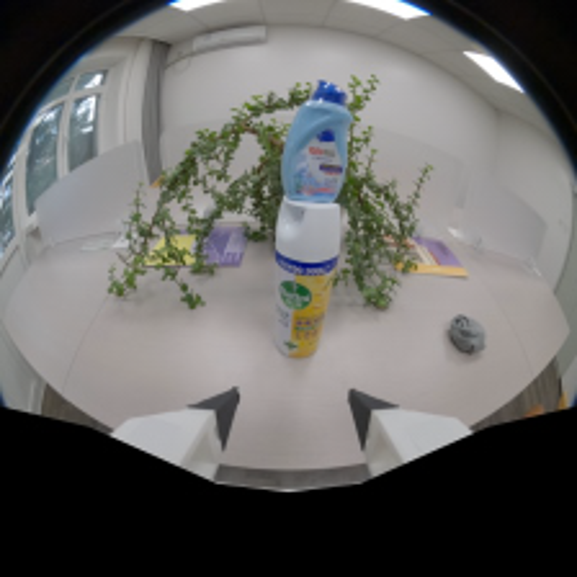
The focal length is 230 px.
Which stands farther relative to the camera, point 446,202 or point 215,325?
point 446,202

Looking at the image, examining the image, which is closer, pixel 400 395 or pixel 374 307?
pixel 400 395

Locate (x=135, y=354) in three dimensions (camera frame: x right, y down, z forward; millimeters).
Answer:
(-246, 103, 289)

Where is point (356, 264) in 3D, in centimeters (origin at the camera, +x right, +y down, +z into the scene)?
(11.6, -4.4, 36.9)

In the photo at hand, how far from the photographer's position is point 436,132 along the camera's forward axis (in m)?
1.200

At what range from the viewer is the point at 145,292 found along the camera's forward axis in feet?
1.305

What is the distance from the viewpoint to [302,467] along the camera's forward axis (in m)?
0.193

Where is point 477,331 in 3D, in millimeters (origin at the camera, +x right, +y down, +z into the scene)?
(336, 73, 286)

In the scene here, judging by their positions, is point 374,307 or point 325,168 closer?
point 325,168

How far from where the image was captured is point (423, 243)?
0.589 metres

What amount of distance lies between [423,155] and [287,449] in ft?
2.361

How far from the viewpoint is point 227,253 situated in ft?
1.652

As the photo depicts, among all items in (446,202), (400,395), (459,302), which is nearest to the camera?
(400,395)

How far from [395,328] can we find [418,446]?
0.328 m

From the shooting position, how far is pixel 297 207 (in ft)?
0.587

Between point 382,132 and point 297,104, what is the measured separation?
24.2 centimetres

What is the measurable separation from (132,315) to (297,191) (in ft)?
1.215

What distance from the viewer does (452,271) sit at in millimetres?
486

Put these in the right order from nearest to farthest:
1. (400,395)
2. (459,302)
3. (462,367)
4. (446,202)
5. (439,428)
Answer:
(439,428) → (400,395) → (462,367) → (459,302) → (446,202)

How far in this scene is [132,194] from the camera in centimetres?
55.0

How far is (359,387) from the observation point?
0.900 feet

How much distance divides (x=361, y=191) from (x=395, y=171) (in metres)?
0.212

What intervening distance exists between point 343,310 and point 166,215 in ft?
1.144
